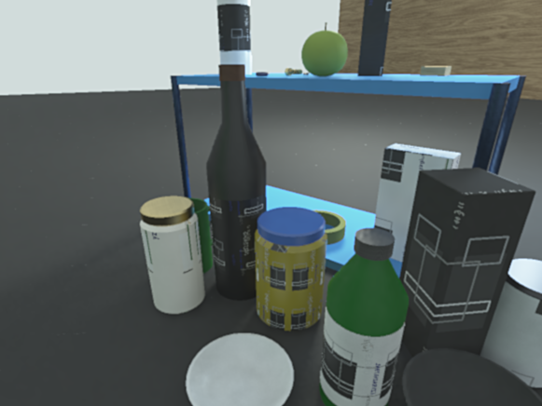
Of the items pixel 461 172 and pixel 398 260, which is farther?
pixel 398 260

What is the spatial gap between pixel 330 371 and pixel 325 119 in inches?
70.39

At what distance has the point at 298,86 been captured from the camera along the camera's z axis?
466mm

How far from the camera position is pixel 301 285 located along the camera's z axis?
372 millimetres

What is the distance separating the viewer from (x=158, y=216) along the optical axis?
0.37m

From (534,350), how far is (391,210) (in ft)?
0.78

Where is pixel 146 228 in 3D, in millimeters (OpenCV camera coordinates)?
(-145, 30, 384)

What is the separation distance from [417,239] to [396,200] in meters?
0.16

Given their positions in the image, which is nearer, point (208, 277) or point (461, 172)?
point (461, 172)

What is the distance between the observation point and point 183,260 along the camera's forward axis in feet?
1.31

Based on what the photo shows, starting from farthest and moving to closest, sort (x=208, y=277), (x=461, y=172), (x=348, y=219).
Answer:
(x=348, y=219) > (x=208, y=277) > (x=461, y=172)

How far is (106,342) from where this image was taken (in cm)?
38.7

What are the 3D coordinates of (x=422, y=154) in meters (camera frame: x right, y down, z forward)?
(0.204, -0.066, 0.450)

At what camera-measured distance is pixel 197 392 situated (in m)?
0.31

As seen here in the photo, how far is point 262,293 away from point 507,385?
25.6 centimetres

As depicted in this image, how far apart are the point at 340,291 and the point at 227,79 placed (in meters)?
0.25

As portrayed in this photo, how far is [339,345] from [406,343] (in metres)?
0.15

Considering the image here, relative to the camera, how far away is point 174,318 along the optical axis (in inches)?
16.64

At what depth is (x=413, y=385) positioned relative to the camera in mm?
318

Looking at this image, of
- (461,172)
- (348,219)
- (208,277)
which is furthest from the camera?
(348,219)

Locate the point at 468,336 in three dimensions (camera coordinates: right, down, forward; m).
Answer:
(0.204, 0.138, 0.341)

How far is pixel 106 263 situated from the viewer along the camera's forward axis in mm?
543
